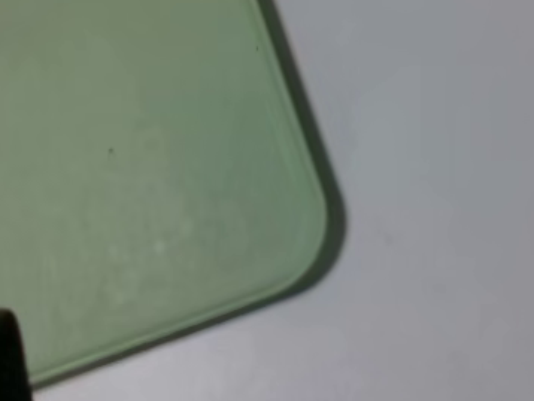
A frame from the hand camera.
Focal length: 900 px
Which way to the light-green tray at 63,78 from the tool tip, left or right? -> Left
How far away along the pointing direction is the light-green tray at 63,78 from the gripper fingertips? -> 28.6 cm
